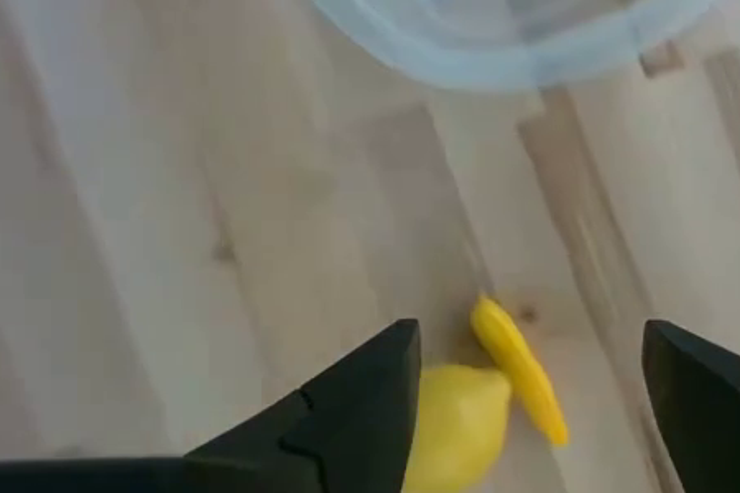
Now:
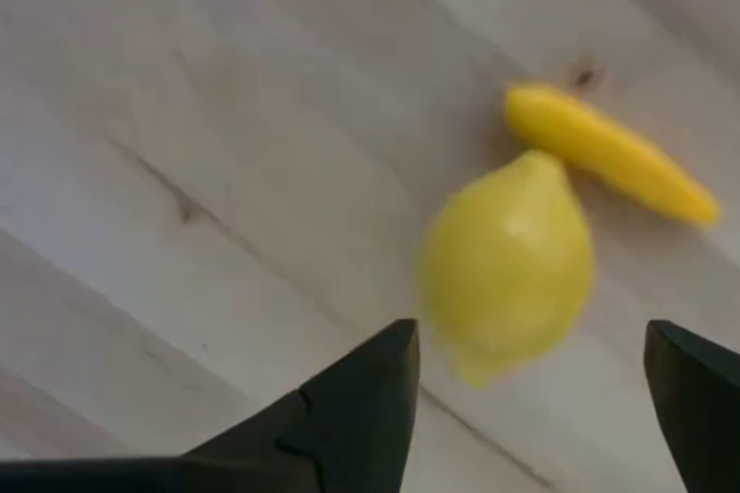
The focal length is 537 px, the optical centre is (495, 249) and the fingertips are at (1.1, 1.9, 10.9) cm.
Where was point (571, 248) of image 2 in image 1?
[493, 437]
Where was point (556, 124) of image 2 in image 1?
[503, 342]
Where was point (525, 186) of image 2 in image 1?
[483, 387]
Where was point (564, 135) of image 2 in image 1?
[506, 352]
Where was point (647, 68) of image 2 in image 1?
[566, 329]
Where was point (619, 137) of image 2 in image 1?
[533, 368]
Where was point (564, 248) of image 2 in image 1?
[489, 435]
